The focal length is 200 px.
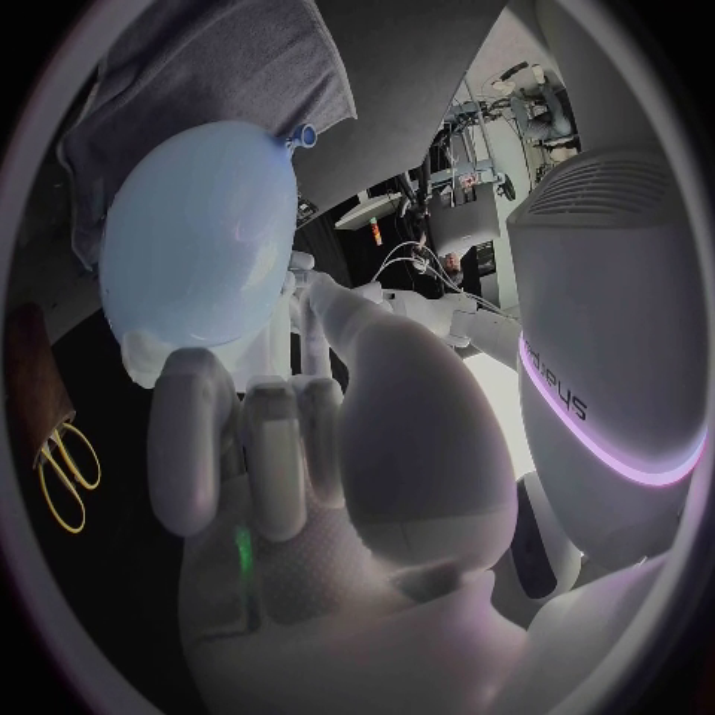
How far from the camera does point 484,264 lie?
2393mm

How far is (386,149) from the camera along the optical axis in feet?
1.21

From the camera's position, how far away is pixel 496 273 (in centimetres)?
239.5

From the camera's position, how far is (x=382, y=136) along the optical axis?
0.31 metres

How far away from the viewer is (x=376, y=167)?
1.453 ft

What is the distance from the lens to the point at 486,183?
0.97 m

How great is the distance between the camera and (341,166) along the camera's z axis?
1.248 feet

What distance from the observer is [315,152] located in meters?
0.30
